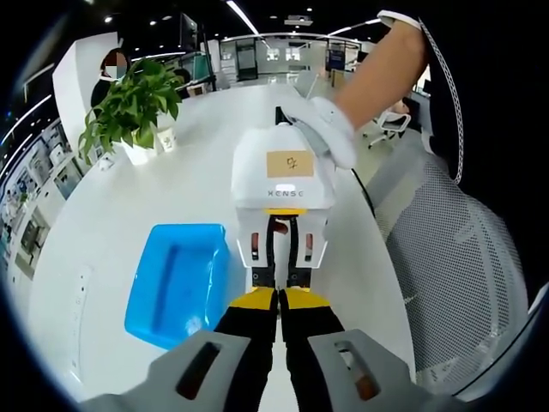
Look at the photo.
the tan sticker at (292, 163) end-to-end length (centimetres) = 2.4
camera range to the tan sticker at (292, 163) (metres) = 0.093
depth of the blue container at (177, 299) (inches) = 7.9
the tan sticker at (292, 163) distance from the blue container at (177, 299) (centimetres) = 23.6
